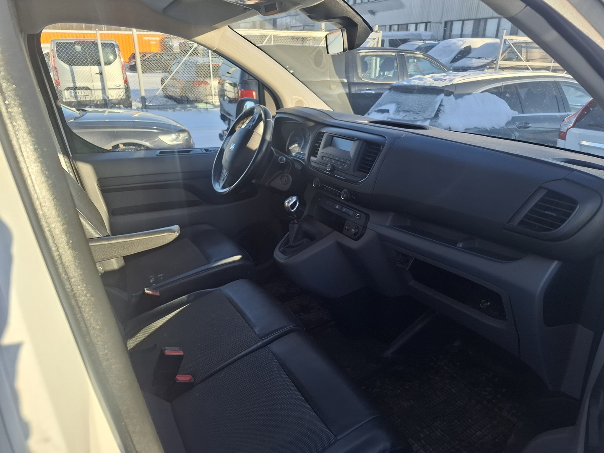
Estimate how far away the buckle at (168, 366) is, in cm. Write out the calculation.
Endpoints: (173, 347), (161, 385)
Real size ≈ 10.5 cm
Size in pixels = √((173 − 161)² + (385 − 347)²) = 40 px
Focal length ≈ 400 px
Depth = focal length × real size / size in pixels = 400 × 10.5 / 40 = 105.0 cm
